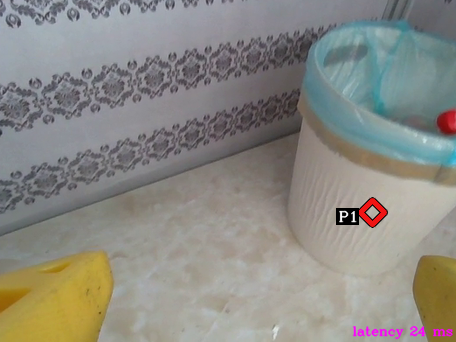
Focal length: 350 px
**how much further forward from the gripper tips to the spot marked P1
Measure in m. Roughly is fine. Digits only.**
0.27

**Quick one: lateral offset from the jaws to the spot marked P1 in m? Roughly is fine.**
0.13 to the right

